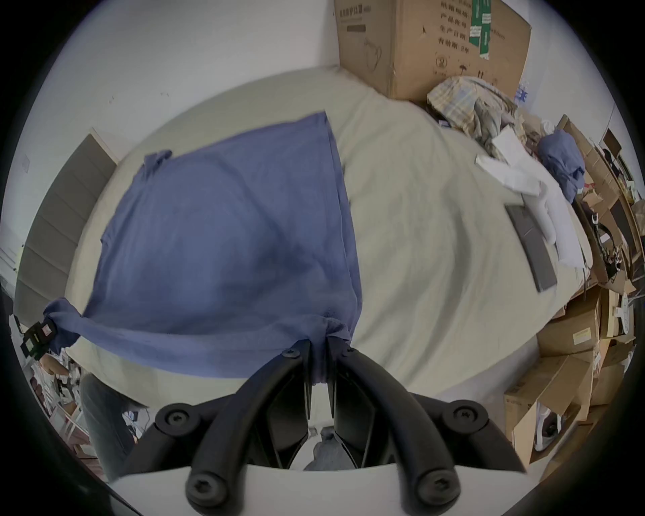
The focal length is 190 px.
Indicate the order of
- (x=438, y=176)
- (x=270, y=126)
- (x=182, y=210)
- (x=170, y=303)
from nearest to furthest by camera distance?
(x=170, y=303)
(x=438, y=176)
(x=182, y=210)
(x=270, y=126)

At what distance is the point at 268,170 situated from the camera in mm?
277

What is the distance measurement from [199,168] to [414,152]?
41.4cm

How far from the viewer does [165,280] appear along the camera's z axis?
0.227 meters

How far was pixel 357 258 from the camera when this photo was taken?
211 millimetres

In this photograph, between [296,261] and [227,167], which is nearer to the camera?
[296,261]

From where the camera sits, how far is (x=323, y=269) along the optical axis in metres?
0.204

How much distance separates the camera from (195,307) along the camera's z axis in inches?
8.17

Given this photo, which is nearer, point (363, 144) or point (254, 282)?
point (254, 282)

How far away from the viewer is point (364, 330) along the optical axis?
0.183 meters

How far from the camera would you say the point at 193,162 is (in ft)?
1.075

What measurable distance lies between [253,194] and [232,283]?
0.133 metres

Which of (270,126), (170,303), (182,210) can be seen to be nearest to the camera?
(170,303)

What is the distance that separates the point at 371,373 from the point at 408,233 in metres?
0.190

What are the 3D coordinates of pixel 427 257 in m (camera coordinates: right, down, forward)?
(0.124, -0.002, 0.204)

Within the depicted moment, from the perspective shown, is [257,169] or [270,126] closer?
[257,169]

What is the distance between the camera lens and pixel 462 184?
24.2 centimetres

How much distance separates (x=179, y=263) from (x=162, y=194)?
8.30 inches

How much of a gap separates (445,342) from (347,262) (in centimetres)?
14.2

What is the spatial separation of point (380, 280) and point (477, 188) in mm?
246

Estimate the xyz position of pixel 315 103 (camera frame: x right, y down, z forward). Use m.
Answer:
(-0.018, -0.394, 0.383)

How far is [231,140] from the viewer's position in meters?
0.335

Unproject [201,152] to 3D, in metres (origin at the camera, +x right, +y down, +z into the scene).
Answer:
(-0.280, -0.243, 0.338)
